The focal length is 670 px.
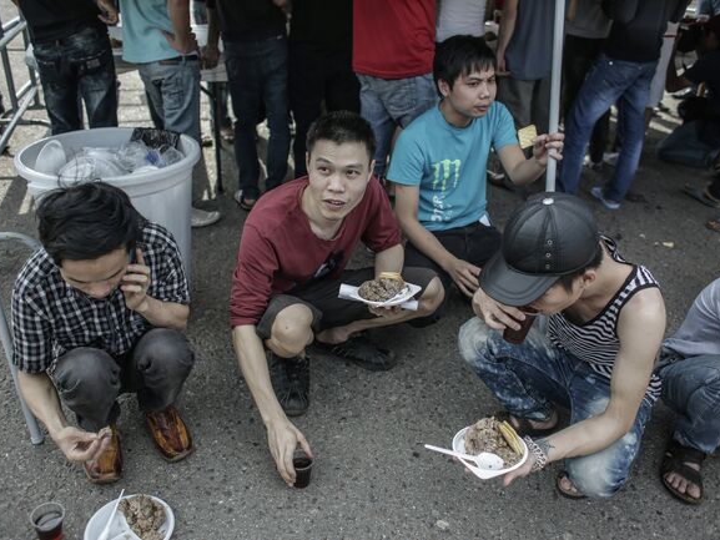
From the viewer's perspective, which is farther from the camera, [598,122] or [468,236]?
[598,122]

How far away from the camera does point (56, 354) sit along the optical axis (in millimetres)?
2288

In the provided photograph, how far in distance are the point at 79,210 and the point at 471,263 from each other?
1944mm

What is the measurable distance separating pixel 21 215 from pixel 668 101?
19.6 feet

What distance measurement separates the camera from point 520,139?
9.55 feet

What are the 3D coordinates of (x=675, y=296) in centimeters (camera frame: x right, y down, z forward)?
(175, 15, 372)

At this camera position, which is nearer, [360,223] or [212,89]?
[360,223]

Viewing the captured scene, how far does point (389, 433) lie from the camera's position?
106 inches

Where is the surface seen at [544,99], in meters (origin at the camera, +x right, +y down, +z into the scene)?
(1.24, -1.15, 4.49)

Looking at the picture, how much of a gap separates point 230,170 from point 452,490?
3.13 metres

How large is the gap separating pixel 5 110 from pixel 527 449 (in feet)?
17.0

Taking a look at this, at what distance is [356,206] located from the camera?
2.75m

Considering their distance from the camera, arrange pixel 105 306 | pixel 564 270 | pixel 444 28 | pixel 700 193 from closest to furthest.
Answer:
pixel 564 270, pixel 105 306, pixel 444 28, pixel 700 193

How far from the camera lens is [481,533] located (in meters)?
2.30

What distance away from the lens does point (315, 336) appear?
3076 mm

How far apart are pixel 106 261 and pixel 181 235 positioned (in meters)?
1.15

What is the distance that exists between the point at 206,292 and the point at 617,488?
2.21 metres

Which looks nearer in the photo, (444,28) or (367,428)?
(367,428)

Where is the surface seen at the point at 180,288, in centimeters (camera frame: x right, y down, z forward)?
(-65, 7, 242)

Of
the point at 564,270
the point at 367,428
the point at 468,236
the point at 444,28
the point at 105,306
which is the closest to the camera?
the point at 564,270

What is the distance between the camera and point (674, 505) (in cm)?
245

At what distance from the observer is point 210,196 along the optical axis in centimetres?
453

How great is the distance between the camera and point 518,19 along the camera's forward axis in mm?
4110
